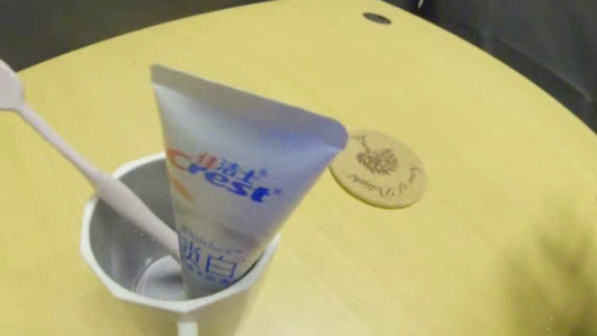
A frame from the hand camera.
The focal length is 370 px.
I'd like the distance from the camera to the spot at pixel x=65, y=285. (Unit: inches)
8 inches
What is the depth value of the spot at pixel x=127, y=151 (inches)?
12 inches
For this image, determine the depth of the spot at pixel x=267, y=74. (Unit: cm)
43 centimeters
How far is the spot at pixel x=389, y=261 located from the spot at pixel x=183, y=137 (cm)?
23 centimeters
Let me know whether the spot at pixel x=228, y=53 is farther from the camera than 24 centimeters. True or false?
True
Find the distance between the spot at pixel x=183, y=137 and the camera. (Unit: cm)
9 centimeters
